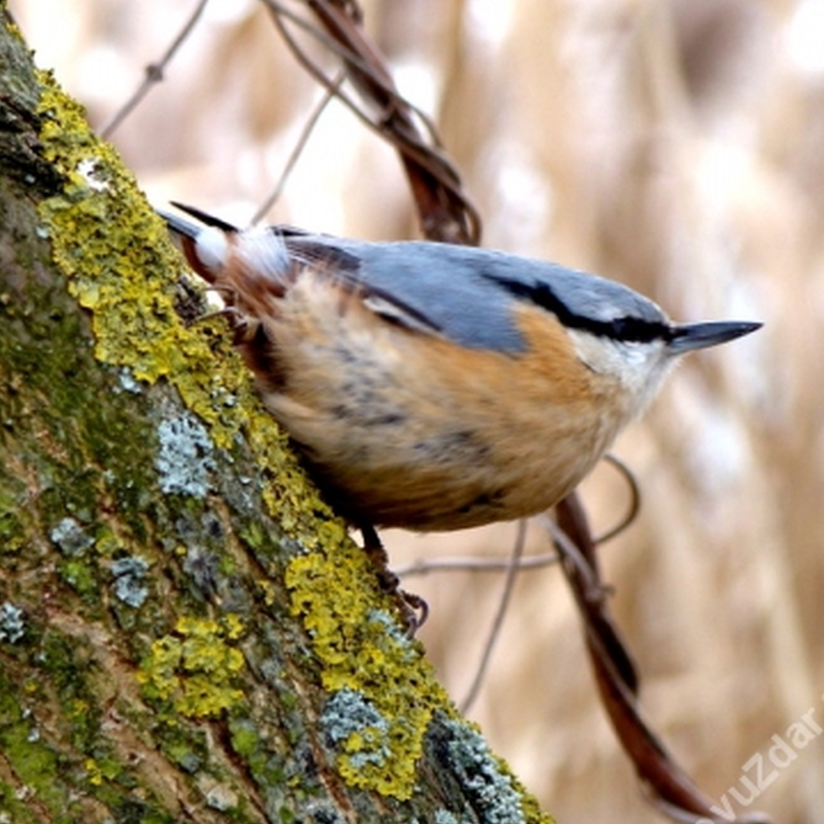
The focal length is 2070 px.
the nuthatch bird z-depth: 46 cm
